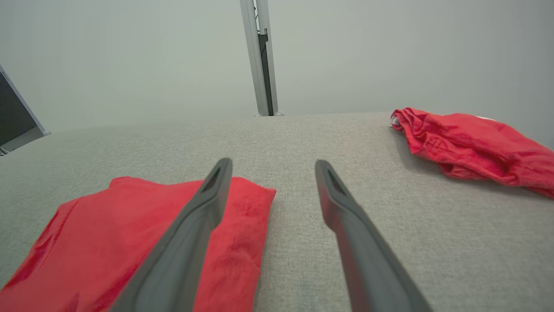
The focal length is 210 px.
Input: Relative to the camera, is the spot at pixel (286, 74) nearer than the spot at pixel (126, 136)? Answer in JSON.
Output: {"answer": false}
Input: What's the camera's distance to the spot at pixel (482, 240) in inches? Answer in JSON.
Output: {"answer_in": 7}
Input: how far apart the spot at pixel (482, 240) and the spot at pixel (298, 41)
Report lengths in inches. Answer in JSON.
Output: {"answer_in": 24}
Input: Which one is less deep in the scene, the spot at pixel (298, 41) or the spot at pixel (205, 85)? Answer in JSON.
Output: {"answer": "spot at pixel (298, 41)"}
Input: Are the camera and the spot at pixel (84, 20) separated by more than 61 inches? Answer in JSON.
Output: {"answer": false}
Input: camera to the spot at pixel (277, 77) distance pls
Report lengths in inches. Answer in JSON.
Output: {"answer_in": 27}
Input: Can you estimate how far the spot at pixel (126, 136) is from the spot at pixel (205, 85) in inches? Answer in JSON.
Output: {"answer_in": 14}
Input: I'm wondering how far the spot at pixel (286, 74) is from the spot at pixel (84, 20). Report lengths in inches. Answer in JSON.
Output: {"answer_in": 26}
